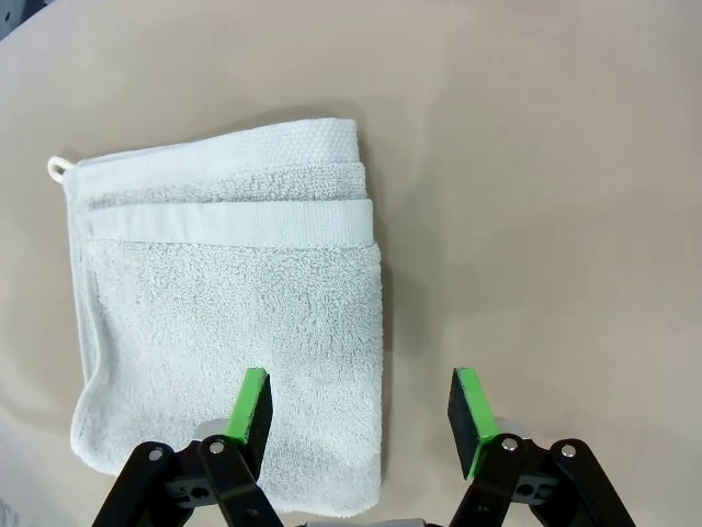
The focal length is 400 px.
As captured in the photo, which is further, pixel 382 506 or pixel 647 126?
pixel 382 506

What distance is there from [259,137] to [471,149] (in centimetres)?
8.8

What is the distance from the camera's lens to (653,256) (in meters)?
0.144

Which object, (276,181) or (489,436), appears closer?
(489,436)

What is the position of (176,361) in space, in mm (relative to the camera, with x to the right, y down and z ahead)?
(-94, 47, 193)

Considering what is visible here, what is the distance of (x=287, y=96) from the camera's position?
165 mm

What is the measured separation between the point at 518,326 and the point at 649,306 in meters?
0.068

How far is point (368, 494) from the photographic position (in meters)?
0.178

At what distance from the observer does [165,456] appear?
0.089 meters

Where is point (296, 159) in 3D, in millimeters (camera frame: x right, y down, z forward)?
(-23, -46, 156)

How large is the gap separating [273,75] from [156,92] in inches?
2.72

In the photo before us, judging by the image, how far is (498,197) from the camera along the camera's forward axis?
0.156 metres

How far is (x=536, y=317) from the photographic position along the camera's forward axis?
0.163 metres

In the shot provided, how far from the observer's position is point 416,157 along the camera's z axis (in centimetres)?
15.9

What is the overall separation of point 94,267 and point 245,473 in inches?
6.72

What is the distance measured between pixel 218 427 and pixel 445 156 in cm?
13.1

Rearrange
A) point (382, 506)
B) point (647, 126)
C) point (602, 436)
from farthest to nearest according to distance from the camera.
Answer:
point (382, 506) → point (602, 436) → point (647, 126)

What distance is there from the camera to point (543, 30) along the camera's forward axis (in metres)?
0.135

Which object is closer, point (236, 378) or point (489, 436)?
point (489, 436)

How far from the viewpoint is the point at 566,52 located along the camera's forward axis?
13.5cm

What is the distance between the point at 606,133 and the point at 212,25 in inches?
7.53

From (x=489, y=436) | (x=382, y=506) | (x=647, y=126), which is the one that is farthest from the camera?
(x=382, y=506)

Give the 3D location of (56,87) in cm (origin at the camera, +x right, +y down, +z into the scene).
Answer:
(-19.9, -12.4, 19.1)
